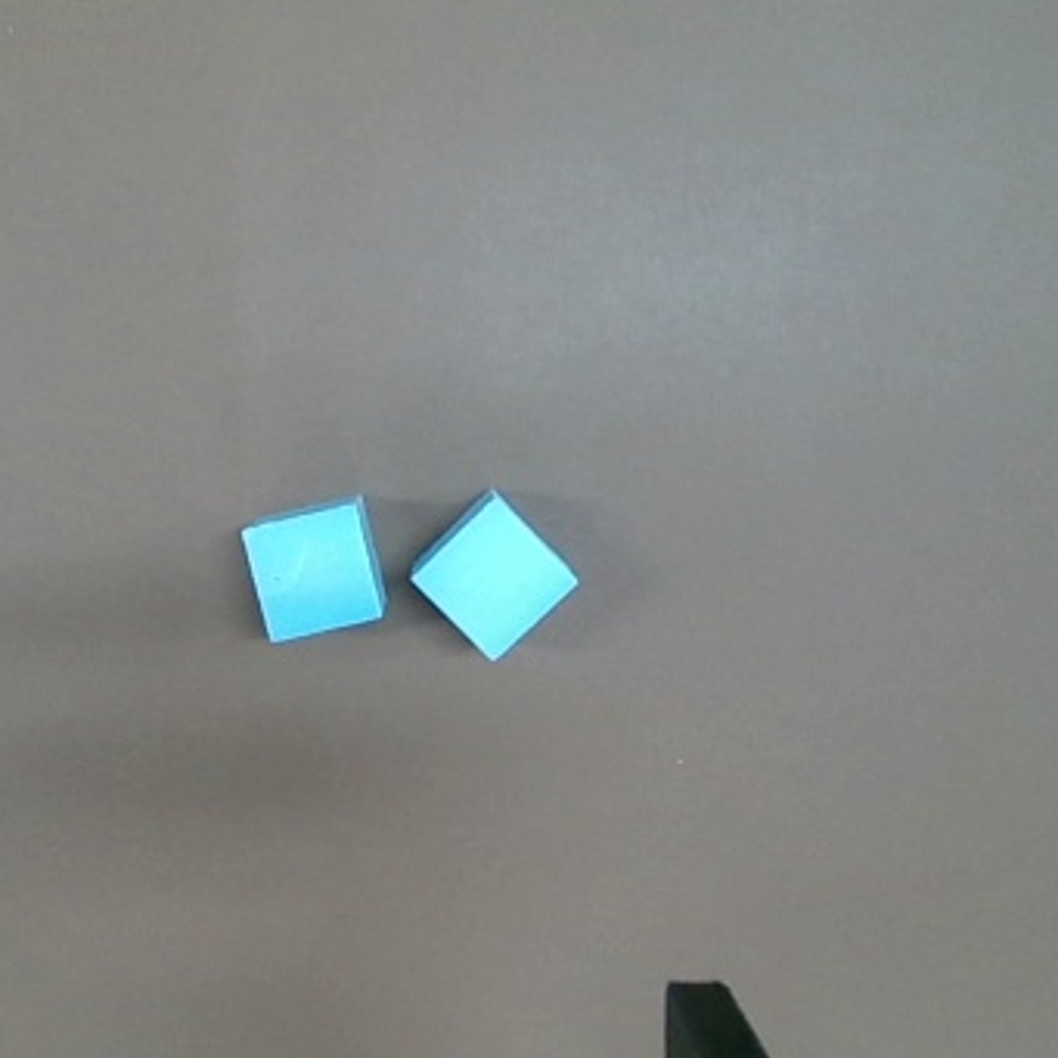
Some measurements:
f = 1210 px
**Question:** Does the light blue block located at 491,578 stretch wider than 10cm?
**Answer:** No.

